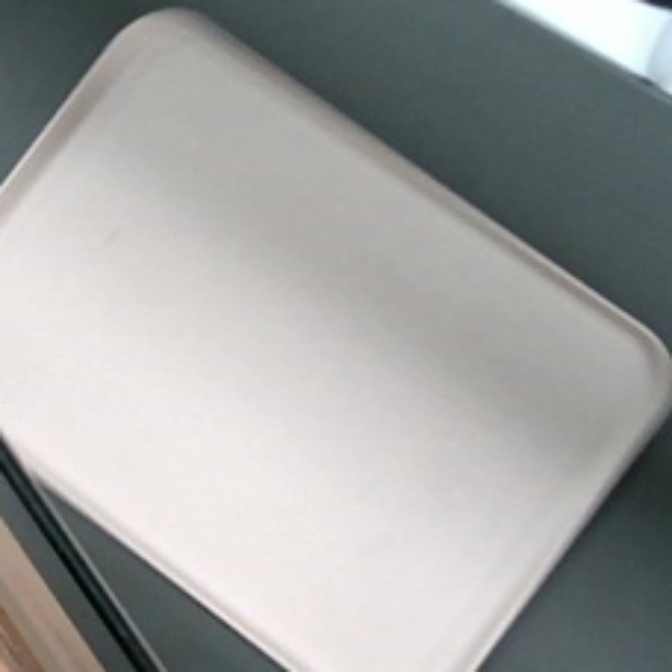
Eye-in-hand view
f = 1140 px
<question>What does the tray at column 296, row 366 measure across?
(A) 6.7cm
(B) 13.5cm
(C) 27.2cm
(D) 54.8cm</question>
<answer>C</answer>
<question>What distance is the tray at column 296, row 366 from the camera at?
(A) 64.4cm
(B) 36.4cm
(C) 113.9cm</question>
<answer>A</answer>
